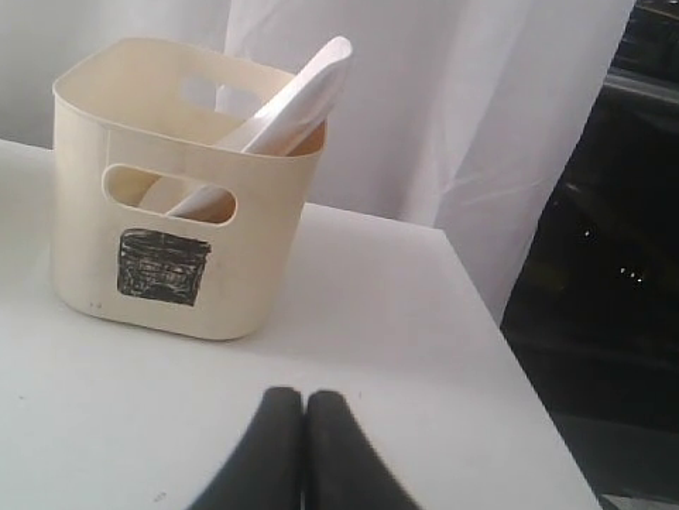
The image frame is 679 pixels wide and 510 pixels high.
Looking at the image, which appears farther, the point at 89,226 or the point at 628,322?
the point at 628,322

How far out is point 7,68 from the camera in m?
0.702

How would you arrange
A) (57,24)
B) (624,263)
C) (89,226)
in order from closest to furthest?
(89,226) < (57,24) < (624,263)

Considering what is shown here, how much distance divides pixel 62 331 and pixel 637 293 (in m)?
2.102

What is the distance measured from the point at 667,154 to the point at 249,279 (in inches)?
72.20

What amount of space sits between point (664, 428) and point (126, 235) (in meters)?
1.899

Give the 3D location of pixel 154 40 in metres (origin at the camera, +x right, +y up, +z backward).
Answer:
(-0.158, 0.183, -0.587)

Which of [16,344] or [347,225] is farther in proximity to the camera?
[347,225]

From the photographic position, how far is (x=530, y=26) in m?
0.744

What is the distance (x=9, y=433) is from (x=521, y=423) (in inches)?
12.73

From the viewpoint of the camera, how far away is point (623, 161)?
2016mm

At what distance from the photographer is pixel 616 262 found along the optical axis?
2.203 meters

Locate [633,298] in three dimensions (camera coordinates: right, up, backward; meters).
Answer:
(0.912, -0.136, -2.236)

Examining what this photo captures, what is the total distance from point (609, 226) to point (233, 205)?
6.357 ft

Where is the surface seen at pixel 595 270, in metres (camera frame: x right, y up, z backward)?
(0.789, -0.048, -2.212)

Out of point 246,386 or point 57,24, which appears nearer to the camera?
point 246,386

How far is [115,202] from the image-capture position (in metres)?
0.401

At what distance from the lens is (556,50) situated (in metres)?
0.761

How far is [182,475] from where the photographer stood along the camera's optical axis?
0.363 metres

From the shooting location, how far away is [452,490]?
0.407m

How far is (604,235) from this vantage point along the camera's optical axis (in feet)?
7.119

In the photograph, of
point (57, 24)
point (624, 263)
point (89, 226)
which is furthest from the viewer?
point (624, 263)

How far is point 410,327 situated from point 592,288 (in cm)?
181.4
